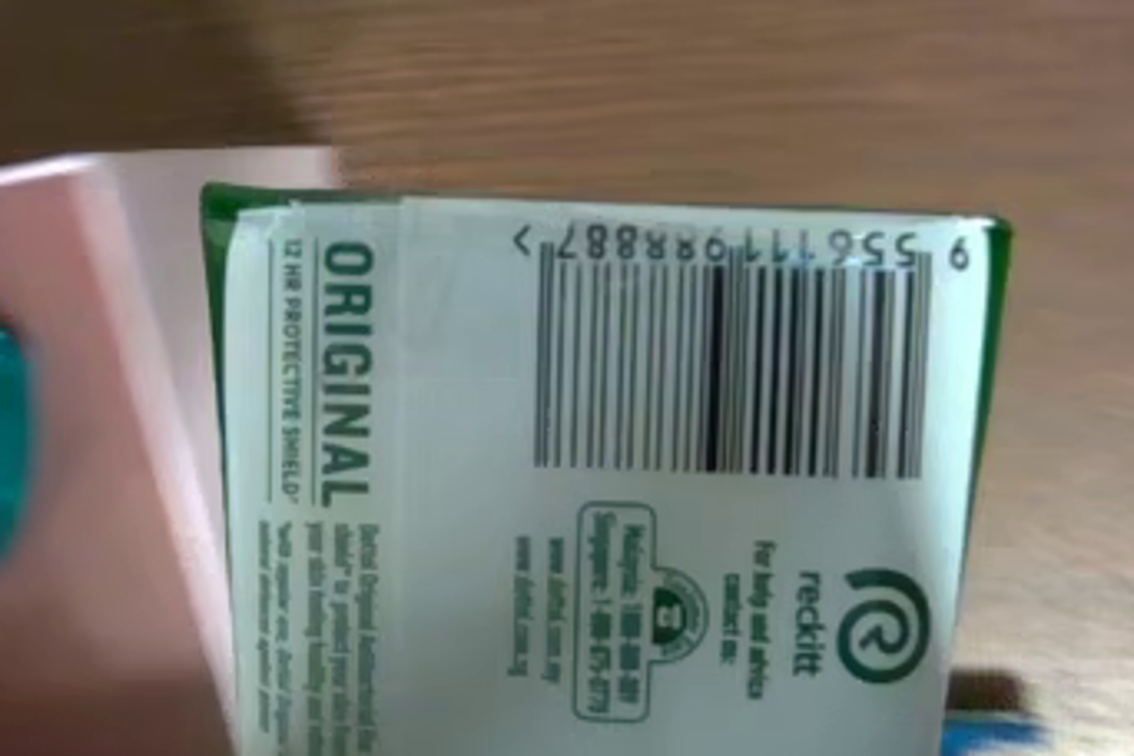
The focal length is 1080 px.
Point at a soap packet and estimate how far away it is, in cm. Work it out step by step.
Pixel: (605, 416)
Edges: (233, 605), (956, 605)
Size in pixels = 956 − 233 = 723 px
Actual size ≈ 4.7 cm
Depth = focal length × actual size / size in pixels = 1080 × 4.7 / 723 = 7.0 cm
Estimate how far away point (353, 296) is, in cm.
6.9
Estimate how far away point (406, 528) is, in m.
0.070
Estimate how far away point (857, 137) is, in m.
0.226
